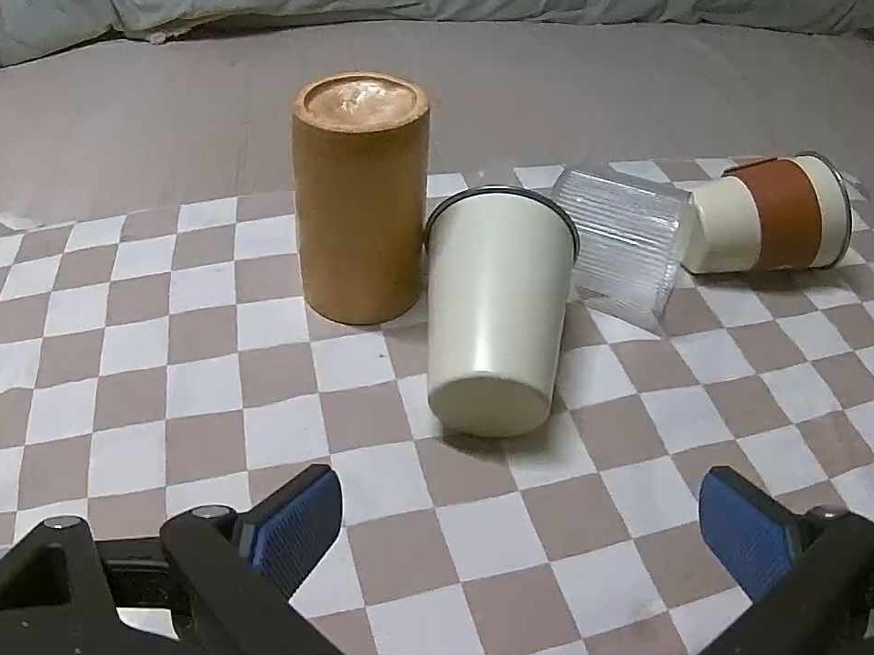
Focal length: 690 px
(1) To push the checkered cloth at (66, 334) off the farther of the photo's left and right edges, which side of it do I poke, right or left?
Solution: Left.
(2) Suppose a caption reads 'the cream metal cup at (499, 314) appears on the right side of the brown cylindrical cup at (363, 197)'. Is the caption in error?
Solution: No.
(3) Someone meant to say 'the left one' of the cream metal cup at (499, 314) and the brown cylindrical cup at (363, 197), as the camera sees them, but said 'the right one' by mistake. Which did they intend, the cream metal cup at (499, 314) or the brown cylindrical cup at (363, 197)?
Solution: The brown cylindrical cup.
